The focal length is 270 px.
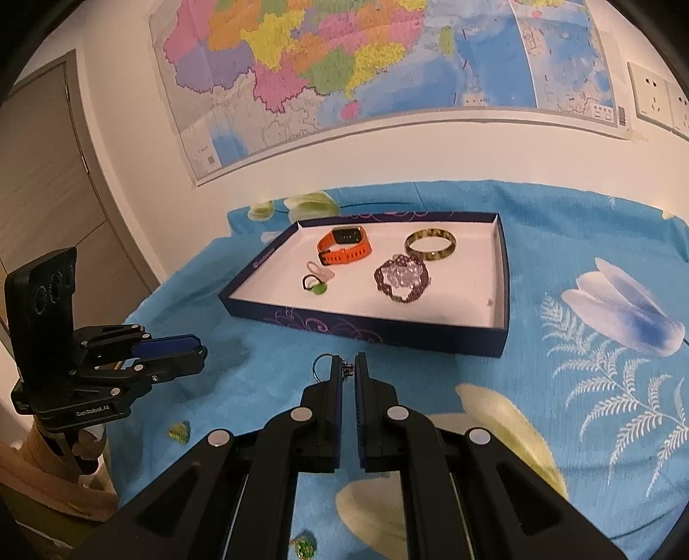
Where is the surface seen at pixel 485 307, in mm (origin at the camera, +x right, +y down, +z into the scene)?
(120, 8, 206)

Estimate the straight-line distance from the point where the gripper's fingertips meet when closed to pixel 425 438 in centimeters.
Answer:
6.7

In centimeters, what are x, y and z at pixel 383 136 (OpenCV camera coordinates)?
(5.6, -24.6, 34.6)

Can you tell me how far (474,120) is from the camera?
26.9cm

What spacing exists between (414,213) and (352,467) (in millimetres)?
288

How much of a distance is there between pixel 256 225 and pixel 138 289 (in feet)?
3.31

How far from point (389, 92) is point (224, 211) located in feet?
1.71

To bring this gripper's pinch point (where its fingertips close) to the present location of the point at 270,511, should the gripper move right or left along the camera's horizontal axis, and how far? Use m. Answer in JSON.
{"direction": "left", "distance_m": 0.018}

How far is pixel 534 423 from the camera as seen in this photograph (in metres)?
0.12

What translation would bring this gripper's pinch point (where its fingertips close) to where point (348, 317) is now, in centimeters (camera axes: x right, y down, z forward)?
(0.0, -2.1, 7.6)

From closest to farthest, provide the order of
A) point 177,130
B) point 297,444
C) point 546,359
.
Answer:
point 297,444 < point 546,359 < point 177,130

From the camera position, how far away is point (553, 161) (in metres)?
0.24

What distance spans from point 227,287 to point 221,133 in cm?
41.0

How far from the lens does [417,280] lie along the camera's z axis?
0.24m

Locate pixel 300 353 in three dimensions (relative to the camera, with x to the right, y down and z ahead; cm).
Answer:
(-4.0, 4.9, 22.8)

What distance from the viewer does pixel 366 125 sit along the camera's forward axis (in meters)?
0.34

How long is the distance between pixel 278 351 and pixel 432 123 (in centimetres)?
35.6

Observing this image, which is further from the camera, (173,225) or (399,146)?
(173,225)

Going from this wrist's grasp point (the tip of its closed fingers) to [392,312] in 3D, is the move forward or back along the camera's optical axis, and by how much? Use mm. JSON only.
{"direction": "forward", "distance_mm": 106}

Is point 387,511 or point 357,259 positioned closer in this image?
point 387,511

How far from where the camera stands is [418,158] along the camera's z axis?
347 mm

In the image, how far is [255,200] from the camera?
55.2 centimetres

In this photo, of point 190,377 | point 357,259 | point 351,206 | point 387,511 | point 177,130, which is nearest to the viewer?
point 387,511

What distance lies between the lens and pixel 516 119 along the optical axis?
23.5 cm

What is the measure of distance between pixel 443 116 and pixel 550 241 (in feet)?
0.71

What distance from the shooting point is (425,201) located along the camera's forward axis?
0.36m
